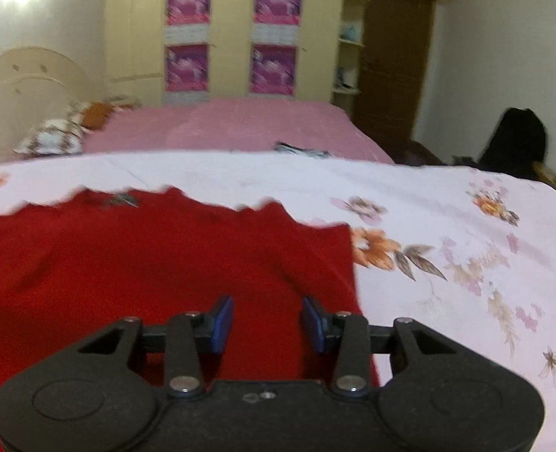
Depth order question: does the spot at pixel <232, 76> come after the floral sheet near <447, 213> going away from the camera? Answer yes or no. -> yes
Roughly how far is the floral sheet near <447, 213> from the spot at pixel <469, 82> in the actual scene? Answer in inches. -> Somewhere around 104.5 in.
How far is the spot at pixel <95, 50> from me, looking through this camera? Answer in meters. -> Around 1.616 m.
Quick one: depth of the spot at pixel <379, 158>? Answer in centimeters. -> That's 103.5 cm.
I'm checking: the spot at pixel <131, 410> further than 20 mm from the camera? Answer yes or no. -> yes
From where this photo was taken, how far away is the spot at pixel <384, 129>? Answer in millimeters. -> Around 2867 mm.
